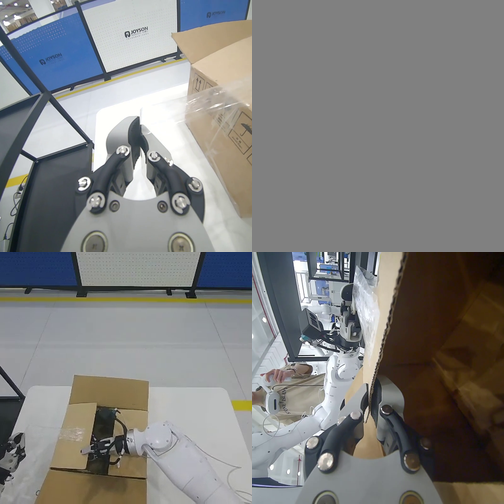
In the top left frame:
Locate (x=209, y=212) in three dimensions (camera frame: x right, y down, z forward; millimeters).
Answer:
(142, 150, 171)

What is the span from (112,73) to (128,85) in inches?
22.10

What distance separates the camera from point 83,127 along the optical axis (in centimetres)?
151.2

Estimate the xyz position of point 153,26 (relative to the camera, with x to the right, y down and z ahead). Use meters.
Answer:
(0.450, -1.676, 1.805)

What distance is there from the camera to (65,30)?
5.845 ft

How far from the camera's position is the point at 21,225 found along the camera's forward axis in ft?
1.628

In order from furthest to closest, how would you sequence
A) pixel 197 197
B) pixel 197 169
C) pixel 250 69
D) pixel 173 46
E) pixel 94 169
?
1. pixel 173 46
2. pixel 94 169
3. pixel 197 169
4. pixel 250 69
5. pixel 197 197

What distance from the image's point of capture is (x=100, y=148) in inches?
13.29

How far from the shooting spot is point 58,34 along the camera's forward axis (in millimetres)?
1811

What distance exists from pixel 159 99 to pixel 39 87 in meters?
0.455

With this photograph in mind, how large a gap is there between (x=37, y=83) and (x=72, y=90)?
2.166 m

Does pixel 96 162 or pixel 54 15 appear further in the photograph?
pixel 54 15

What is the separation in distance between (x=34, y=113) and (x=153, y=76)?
193.6 centimetres

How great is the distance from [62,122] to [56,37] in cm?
138.2

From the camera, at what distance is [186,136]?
11.11 inches

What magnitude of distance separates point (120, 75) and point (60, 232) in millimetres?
2332

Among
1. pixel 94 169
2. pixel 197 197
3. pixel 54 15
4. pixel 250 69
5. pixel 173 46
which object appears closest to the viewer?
pixel 197 197

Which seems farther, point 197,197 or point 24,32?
point 24,32

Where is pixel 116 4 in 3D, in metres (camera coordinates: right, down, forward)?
(-0.152, -1.809, 1.599)

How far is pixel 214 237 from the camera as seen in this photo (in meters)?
0.147

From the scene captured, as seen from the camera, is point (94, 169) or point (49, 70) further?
point (49, 70)

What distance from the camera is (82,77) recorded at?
2.295 meters

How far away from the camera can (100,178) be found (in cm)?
7.3
